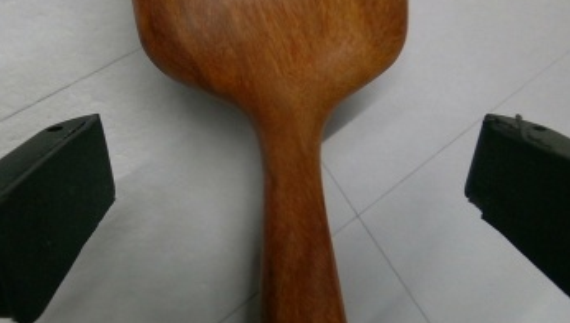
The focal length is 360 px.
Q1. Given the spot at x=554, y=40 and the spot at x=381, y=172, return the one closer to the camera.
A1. The spot at x=381, y=172

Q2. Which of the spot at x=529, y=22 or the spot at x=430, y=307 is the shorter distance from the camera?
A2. The spot at x=430, y=307

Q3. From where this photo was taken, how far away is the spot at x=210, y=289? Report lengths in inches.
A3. ~4.6 inches

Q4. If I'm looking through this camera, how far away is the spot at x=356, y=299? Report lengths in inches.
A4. ~5.1 inches

